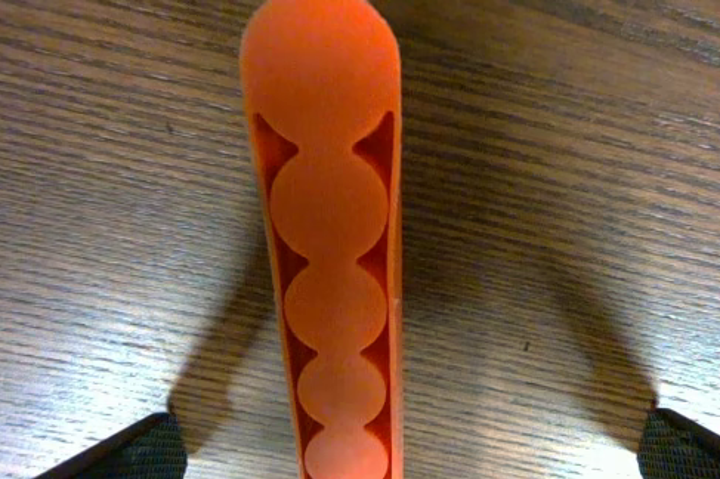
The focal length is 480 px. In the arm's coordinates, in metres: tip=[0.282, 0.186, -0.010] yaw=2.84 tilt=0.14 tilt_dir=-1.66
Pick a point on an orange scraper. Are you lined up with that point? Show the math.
Orange scraper: at (320, 58)
Spot straight below the gripper: (410, 437)
Error right in the picture ≈ -0.009 m
Error up in the picture ≈ 0.067 m
Picture right, in the arm's axes = (cos(yaw), sin(yaw)) = (cos(2.84), sin(2.84)) = (-0.955, 0.297)
Picture up, in the arm's axes = (-sin(yaw), cos(yaw)) = (-0.297, -0.955)
Move = error right * picture right + error up * picture up = -0.009 * (-0.955, 0.297) + 0.067 * (-0.297, -0.955) = (-0.011, -0.067) m
Target = tip + move = (0.282, 0.186) + (-0.011, -0.067) = (0.271, 0.119) m
Length of the move = sqrt((-0.011)^2 + (-0.067)^2) = 0.068 m
Lined up (within 0.02 m)? 0.068 >= 0.02, so no
